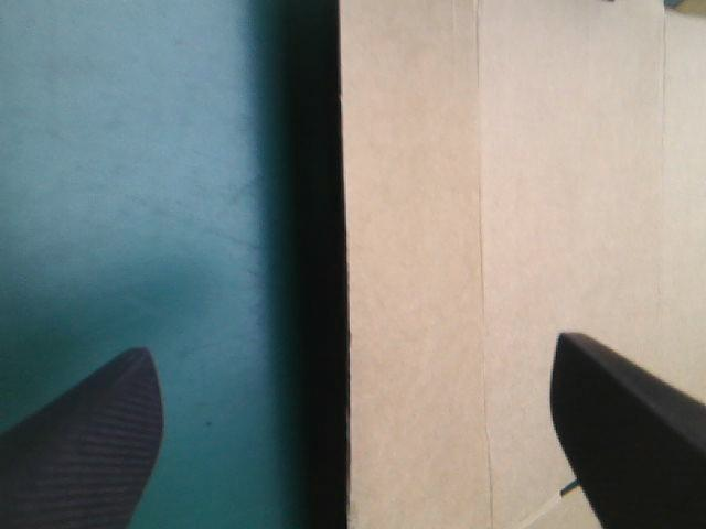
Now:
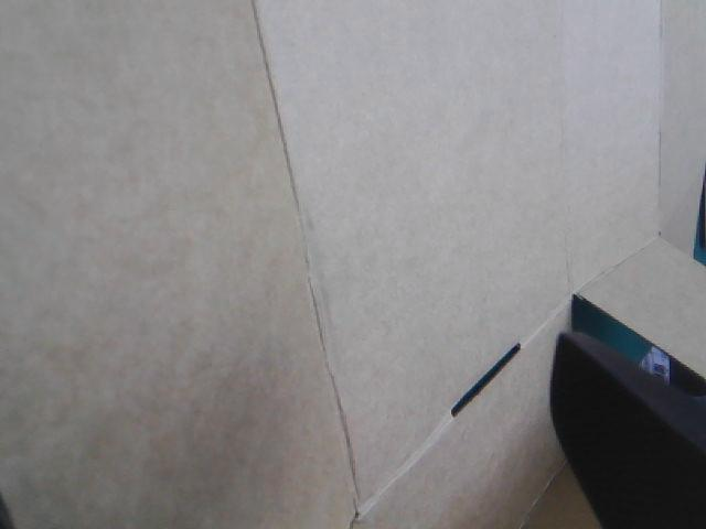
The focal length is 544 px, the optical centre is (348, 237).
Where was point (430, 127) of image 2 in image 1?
[566, 280]
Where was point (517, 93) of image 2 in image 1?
[626, 263]
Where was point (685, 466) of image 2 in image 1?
on the gripper
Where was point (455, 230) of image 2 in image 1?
hidden
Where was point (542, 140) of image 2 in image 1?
[643, 298]
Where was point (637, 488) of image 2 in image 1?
on the gripper
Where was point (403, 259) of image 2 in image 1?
[539, 366]
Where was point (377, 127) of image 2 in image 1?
[534, 277]
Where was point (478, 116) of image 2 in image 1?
[597, 276]
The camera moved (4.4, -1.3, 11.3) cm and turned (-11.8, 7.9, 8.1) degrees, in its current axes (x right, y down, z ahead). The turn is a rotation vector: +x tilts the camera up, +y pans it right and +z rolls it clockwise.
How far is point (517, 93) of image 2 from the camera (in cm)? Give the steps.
Same point in image 1: (626, 263)
Lens distortion: small
Without the rotation = (626, 263) rotated by (11.8, -7.9, -8.1) degrees = (534, 119)
Shift in y = 119 - 93 = 26 px
Pixels from centre = 119 - 237 = -118 px
Depth = (focal length * move down - pixels from centre * move ahead) / shift = (544 * (-1.3) - (-118) * 11.3) / 26 = (-707.2 - (-1333.4)) / 26 = 626.2 / 26 = 24.1 cm
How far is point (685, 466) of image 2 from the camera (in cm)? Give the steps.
Same point in image 1: it moves with the camera, so can't triangulate
Depth by eye ~ 7.6 cm
